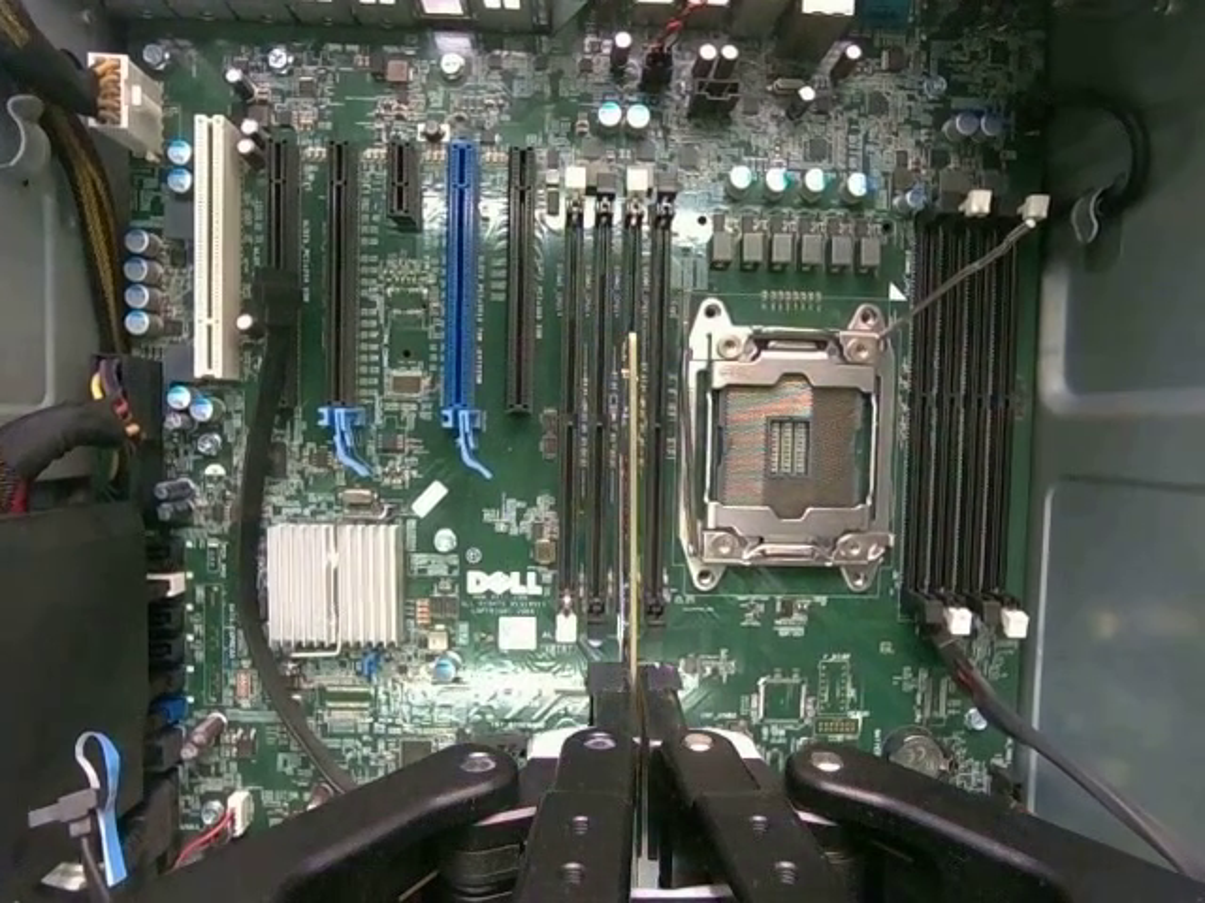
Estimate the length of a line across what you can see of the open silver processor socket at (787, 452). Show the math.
True span ≈ 8.4 cm
Endpoints: (787, 328), (787, 565)
Span in pixels = 565 − 328 = 237 px
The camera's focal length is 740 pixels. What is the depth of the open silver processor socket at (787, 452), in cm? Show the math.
Depth = focal length × true span ÷ span in pixels = 740 × 8.4 ÷ 237 = 26.2 cm
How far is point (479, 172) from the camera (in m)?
0.258
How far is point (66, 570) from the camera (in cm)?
20.0
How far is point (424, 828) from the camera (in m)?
0.088
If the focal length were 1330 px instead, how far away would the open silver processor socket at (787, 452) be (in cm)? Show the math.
Depth = focal length × true span ÷ span in pixels = 1330 × 8.4 ÷ 237 = 47.1 cm
